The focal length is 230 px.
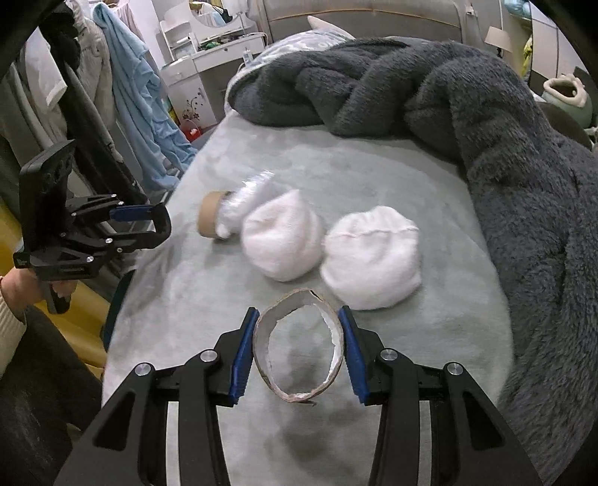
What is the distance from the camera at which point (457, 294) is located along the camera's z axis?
0.480 ft

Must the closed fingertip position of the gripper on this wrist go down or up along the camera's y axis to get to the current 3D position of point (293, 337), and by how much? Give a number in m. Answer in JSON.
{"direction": "down", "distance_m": 0.023}

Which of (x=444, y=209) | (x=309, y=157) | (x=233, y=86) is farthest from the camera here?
(x=233, y=86)

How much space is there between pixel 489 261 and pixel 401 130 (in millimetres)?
226

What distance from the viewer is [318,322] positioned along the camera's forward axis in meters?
0.157

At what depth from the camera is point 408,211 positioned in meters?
0.203

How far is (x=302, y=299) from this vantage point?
0.402ft

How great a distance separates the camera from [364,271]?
0.448 ft

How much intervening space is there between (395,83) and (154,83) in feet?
3.773

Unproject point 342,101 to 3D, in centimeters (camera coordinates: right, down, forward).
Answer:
(6.5, -22.2, 28.4)

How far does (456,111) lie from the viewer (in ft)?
0.502

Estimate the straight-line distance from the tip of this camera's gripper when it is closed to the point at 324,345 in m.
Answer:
0.036

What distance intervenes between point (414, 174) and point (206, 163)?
12.10 inches

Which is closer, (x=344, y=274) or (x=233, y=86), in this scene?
(x=344, y=274)

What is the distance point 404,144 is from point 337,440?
342 millimetres

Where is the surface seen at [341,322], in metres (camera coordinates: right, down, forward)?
(0.021, 0.035, 0.109)

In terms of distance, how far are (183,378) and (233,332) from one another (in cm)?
3.7

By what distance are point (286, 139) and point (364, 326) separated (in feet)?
0.967

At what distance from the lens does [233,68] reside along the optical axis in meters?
1.240

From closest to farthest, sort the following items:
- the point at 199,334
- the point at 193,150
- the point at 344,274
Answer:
the point at 344,274
the point at 199,334
the point at 193,150

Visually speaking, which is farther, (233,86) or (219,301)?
(233,86)

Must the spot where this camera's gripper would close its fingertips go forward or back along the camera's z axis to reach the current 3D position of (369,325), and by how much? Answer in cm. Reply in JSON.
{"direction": "forward", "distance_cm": 2.0}

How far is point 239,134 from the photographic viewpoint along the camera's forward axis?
38.3 centimetres

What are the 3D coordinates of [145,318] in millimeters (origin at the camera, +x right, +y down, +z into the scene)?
(-151, 66, 183)

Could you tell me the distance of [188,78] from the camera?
110.9 centimetres

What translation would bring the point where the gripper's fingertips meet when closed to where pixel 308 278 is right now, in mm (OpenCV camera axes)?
(7, -15, 50)
